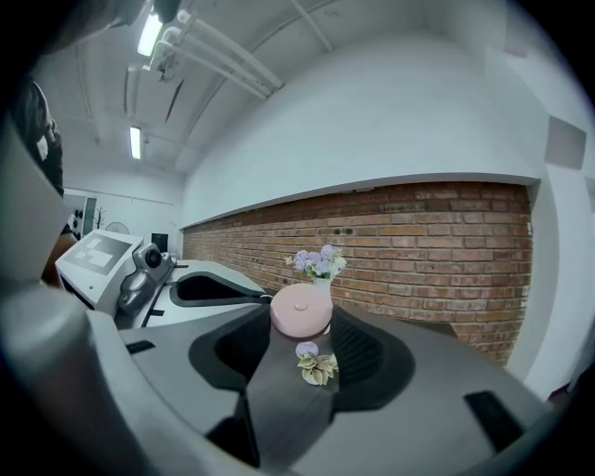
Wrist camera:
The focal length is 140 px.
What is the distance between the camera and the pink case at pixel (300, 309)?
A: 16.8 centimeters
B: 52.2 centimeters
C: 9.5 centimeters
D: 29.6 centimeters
C
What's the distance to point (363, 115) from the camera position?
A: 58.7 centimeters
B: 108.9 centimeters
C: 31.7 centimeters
A
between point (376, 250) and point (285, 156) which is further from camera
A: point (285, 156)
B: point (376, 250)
A
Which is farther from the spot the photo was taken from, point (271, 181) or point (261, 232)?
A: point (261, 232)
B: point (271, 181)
A
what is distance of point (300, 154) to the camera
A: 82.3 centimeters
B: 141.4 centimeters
A
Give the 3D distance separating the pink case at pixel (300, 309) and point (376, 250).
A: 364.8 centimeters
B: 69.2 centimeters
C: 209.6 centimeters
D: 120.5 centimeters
B
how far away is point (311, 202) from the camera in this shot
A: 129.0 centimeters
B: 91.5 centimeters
B
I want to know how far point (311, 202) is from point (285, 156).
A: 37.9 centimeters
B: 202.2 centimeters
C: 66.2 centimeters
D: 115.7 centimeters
A
